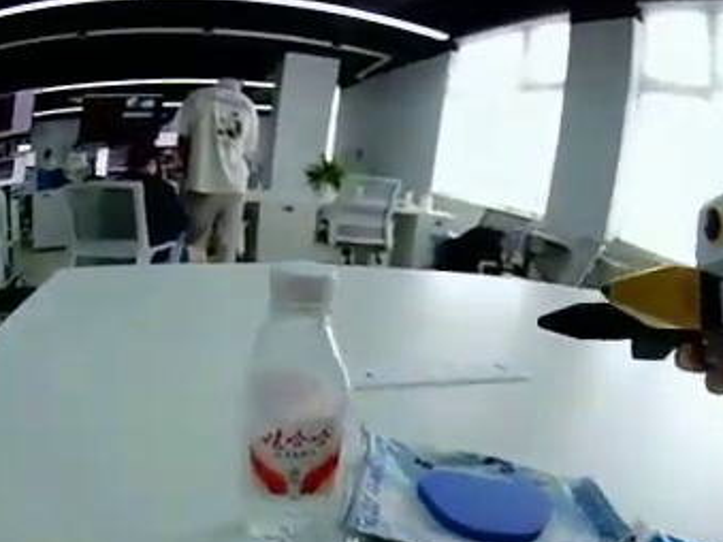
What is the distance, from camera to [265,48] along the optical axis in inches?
204.76

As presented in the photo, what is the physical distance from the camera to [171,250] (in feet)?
7.246

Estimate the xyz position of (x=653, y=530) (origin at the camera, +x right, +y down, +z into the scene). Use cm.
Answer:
(26.0, 20.3, 28.2)

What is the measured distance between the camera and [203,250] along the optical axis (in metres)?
2.672

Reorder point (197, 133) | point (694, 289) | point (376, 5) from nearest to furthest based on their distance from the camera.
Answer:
1. point (694, 289)
2. point (197, 133)
3. point (376, 5)

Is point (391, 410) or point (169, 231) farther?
point (169, 231)

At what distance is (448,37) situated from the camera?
423.8 cm

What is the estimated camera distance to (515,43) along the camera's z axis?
3.599 m

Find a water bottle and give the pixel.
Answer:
[299, 419]

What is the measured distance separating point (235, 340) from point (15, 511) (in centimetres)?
36.6

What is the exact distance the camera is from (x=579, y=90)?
9.478ft

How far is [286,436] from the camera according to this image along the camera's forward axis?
0.658 ft

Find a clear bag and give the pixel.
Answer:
(487, 504)

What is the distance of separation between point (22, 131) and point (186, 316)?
114.51 inches

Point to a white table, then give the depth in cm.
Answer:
(107, 432), 33.1 cm

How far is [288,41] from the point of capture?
4.937 m

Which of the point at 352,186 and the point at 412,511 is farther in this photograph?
the point at 352,186

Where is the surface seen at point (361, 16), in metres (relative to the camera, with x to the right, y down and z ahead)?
(0.025, -2.488, 3.855)

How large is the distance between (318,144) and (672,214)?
4.303 metres

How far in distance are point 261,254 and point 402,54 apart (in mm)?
3483
